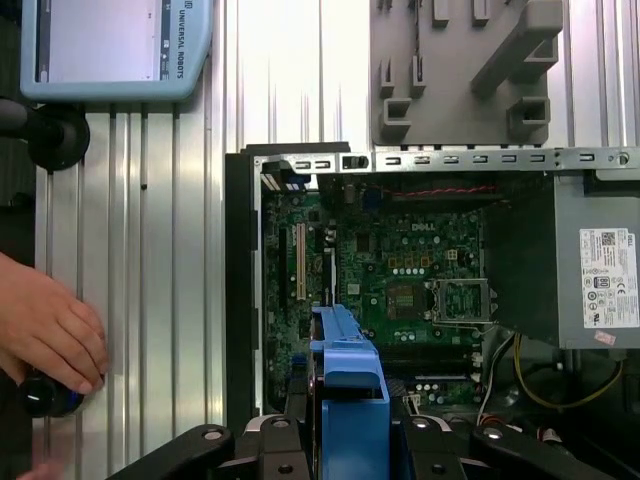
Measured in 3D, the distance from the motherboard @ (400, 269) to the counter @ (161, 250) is 28.7 centimetres.
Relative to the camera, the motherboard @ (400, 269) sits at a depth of 44.6 centimetres.
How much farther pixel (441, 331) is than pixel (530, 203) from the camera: 10.0 centimetres.
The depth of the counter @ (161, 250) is 48.4 centimetres.
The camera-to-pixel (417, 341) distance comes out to 44.8 centimetres.
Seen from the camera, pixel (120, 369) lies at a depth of 47.8 centimetres.
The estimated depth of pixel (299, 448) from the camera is 9.7 centimetres.
